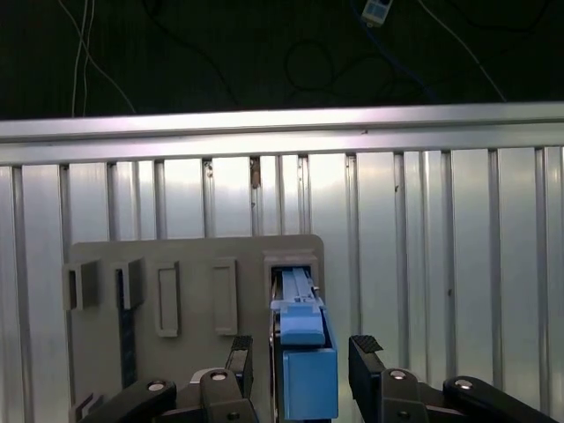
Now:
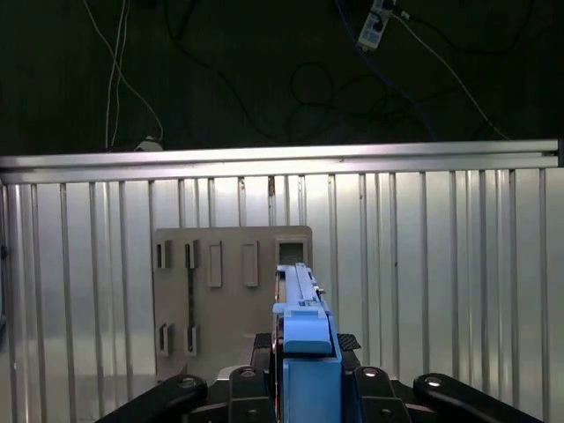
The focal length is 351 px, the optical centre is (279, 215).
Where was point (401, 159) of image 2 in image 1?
[458, 130]
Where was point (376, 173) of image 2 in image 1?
[421, 151]
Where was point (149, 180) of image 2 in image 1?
[60, 164]
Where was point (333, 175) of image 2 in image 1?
[353, 155]
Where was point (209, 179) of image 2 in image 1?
[156, 162]
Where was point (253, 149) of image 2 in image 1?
[226, 115]
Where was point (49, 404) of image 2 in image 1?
out of view
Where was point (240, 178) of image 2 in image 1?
[205, 160]
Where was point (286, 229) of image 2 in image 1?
[282, 241]
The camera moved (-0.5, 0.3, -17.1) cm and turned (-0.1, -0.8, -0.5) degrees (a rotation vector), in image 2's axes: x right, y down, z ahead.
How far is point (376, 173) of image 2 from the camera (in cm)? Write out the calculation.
Same point in image 1: (421, 151)
Lens distortion: small
With the camera's turn undone = (421, 151) rotated by (0.1, 0.8, 0.5) degrees = (427, 151)
Shift in x = 427 - 376 = 51 px
Pixels from centre = 427 - 279 = 148 px
Depth = (focal length * move right - pixels from centre * move ahead) / shift = (351 * (-0.5) - 148 * (-17.1)) / 51 = (-175.5 - (-2530.8)) / 51 = 2355.3 / 51 = 46.2 cm
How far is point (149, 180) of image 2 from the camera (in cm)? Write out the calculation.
Same point in image 1: (60, 164)
Lens distortion: small
With the camera's turn undone = (60, 164) rotated by (0.1, 0.8, 0.5) degrees = (67, 162)
Shift in x = 67 - 149 = -82 px
Pixels from centre = 67 - 279 = -212 px
Depth = (focal length * move right - pixels from centre * move ahead) / shift = (351 * (-0.5) - (-212) * (-17.1)) / (-82) = (-175.5 - 3625.2) / (-82) = -3800.7 / (-82) = 46.3 cm
